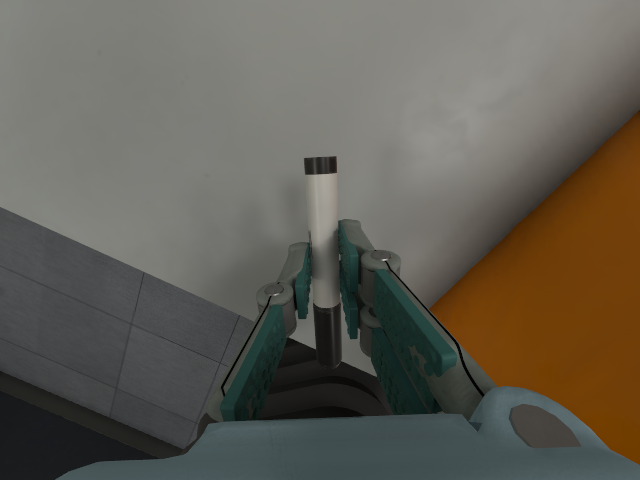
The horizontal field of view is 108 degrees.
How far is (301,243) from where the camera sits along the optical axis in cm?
13.7

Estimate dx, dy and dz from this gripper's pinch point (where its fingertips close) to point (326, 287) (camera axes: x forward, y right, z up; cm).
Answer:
(0.7, 0.1, -1.2)

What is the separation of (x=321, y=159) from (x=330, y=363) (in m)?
0.127

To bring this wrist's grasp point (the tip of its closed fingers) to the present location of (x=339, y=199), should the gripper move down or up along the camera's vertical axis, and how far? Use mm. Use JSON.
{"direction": "up", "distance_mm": 50}

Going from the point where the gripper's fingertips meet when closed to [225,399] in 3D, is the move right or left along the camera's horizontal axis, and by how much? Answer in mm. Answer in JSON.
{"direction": "left", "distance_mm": 25}

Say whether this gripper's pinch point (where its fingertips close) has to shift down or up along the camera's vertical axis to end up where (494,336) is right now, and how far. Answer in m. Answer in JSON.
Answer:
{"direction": "down", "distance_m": 0.045}

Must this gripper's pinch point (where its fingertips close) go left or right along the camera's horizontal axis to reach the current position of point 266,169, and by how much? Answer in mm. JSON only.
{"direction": "left", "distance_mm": 48}

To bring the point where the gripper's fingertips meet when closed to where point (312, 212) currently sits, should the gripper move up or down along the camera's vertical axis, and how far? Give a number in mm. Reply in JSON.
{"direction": "up", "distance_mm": 30}

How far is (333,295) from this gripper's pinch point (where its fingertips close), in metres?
0.021

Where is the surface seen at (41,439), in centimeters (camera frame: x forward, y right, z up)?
(125.6, -149.2, -106.9)

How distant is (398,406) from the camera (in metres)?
0.073

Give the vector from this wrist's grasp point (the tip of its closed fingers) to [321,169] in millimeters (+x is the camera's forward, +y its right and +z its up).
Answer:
(-14, -2, 50)

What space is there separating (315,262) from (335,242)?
16 millimetres

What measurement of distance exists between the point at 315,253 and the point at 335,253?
0.011m

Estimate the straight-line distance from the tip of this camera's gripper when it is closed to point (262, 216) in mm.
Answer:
102

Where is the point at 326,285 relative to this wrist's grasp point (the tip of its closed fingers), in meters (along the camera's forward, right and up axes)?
(0.007, 0.001, -0.011)

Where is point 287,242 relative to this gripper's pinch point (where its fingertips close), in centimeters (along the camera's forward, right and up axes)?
(8.3, -3.2, 1.3)

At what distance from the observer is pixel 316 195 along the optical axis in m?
0.120

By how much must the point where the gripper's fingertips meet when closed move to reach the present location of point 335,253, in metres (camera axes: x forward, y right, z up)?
(0.003, 0.006, 0.008)

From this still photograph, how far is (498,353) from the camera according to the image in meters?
0.139
